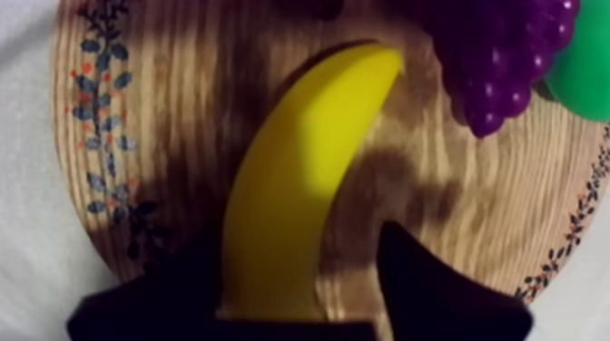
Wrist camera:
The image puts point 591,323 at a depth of 24.7cm.
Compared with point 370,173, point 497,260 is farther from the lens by 2.8cm.
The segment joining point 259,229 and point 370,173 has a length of 5.8cm.
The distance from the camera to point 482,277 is 17.2cm.
